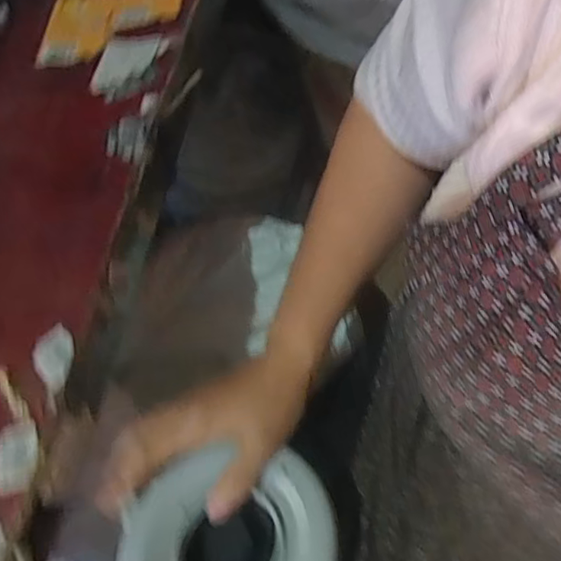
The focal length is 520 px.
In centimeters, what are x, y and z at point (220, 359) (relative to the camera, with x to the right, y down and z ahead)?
(-7.2, 9.8, 69.8)

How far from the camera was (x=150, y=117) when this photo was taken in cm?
48.9

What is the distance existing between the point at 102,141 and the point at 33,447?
0.829 feet

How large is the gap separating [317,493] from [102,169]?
0.32 m

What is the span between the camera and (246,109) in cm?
91.7

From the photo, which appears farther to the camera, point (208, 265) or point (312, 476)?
point (208, 265)

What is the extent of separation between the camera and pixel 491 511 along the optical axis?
33.5 cm

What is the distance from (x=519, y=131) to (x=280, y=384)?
24.9 centimetres

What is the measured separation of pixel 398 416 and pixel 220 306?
0.35 metres

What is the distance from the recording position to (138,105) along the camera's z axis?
495 millimetres

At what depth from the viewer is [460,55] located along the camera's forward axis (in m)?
0.19

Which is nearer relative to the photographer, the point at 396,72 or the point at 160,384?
the point at 396,72

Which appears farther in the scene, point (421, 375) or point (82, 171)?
point (82, 171)

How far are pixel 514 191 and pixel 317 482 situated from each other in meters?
0.25

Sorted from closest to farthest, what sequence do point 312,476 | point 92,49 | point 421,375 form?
point 421,375 < point 312,476 < point 92,49

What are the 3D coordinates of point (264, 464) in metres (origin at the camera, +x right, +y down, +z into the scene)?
(-0.008, 0.119, 0.361)

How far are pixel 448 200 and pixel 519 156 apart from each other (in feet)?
0.28

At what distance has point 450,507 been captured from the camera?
34.6cm

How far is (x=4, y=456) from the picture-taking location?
0.39 m

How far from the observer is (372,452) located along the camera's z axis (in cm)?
40.2

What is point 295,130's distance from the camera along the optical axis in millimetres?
1008

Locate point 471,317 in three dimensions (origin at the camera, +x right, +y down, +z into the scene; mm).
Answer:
(89, 17, 235)

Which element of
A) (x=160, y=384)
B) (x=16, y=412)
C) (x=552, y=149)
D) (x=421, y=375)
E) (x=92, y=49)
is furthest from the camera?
(x=160, y=384)
